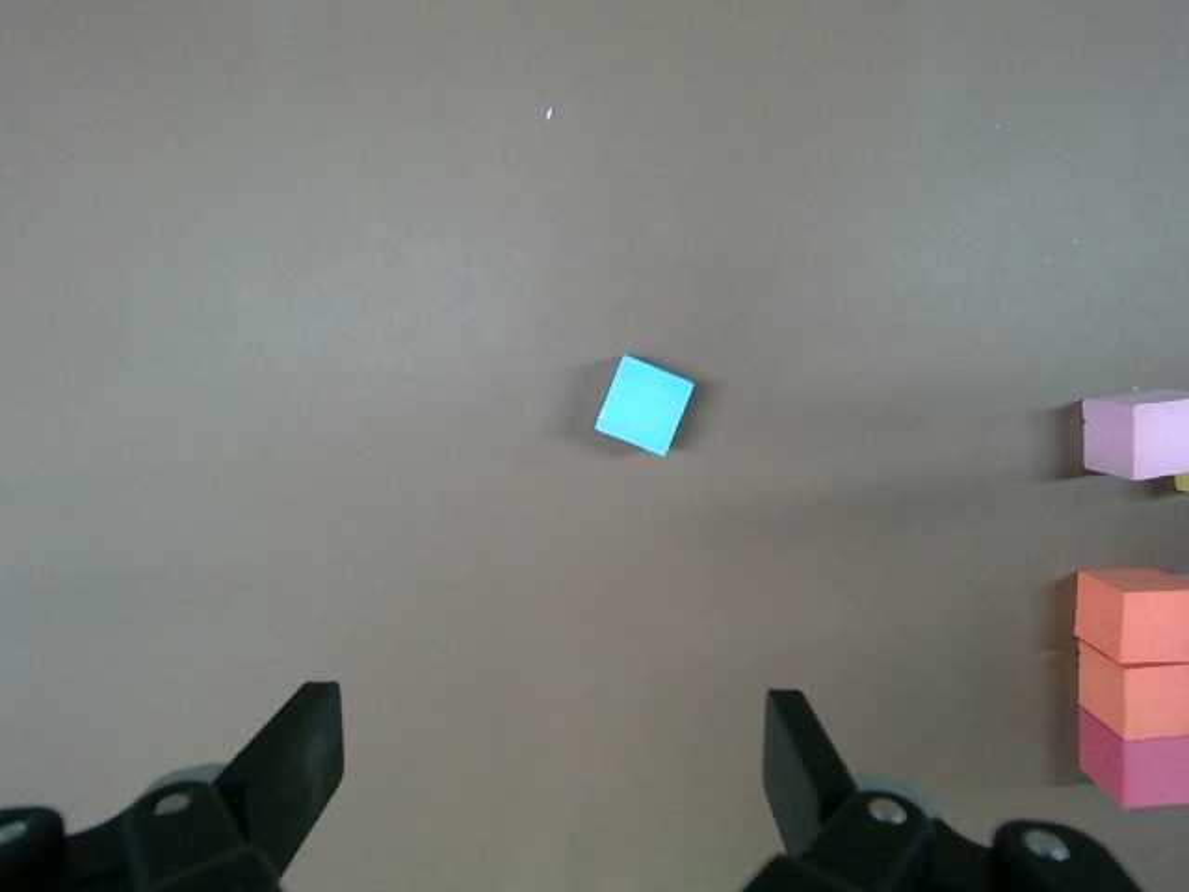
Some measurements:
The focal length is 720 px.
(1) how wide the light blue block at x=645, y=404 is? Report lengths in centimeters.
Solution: 5.7 cm
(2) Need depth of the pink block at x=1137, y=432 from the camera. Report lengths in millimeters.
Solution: 544 mm
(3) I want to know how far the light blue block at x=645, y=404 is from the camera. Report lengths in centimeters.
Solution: 55.4 cm
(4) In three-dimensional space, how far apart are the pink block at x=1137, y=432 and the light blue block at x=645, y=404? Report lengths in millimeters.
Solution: 376 mm
